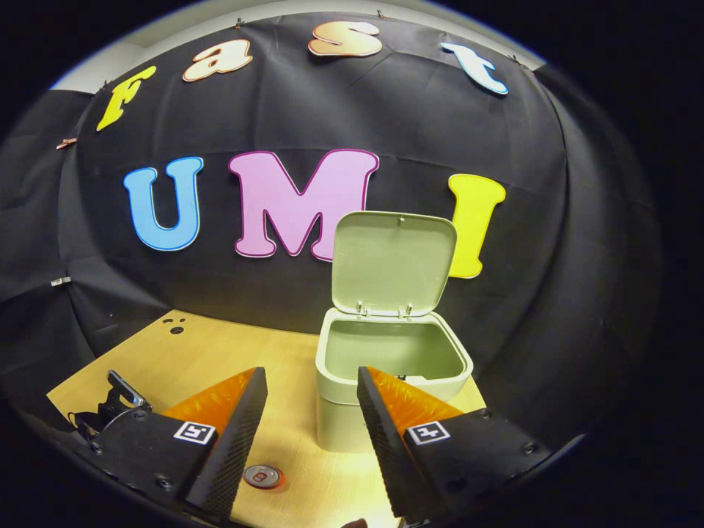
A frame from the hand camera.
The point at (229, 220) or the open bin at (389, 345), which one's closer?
The open bin at (389, 345)

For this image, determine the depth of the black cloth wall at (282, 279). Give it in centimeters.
62.8 centimeters

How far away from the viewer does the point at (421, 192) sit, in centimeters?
50.8 centimeters

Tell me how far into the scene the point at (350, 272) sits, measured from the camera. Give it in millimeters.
381 millimeters

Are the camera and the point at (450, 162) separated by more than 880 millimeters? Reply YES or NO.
NO

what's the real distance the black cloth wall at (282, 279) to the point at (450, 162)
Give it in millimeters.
554 millimeters

